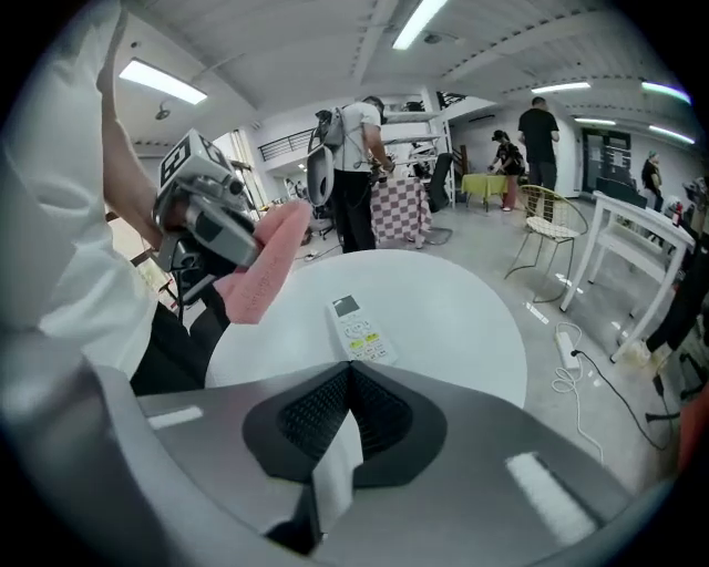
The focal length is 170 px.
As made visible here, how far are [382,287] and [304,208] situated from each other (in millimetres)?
211

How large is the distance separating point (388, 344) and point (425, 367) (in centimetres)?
5.0

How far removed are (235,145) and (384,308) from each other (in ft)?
23.044

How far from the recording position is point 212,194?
0.146 meters

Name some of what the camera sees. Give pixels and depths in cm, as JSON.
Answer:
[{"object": "cloth", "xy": [263, 276], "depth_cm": 12.8}]

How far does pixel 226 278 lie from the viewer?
5.27 inches

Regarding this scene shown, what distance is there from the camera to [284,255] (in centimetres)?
13.2

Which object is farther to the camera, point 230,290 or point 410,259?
point 410,259

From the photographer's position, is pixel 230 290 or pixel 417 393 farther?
pixel 230 290

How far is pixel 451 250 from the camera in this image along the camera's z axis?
1.642 meters

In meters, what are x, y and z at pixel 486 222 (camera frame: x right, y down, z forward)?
(2.060, -0.859, 2.090)

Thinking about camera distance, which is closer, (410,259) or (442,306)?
(442,306)

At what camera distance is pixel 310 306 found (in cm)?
30.0

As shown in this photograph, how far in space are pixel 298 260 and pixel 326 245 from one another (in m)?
0.525

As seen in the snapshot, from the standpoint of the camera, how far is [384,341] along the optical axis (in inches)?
7.38

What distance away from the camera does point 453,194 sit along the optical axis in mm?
2872

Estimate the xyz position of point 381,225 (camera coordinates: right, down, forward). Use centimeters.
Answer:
(29.4, -53.8, 165.1)

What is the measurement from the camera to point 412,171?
3.174 metres
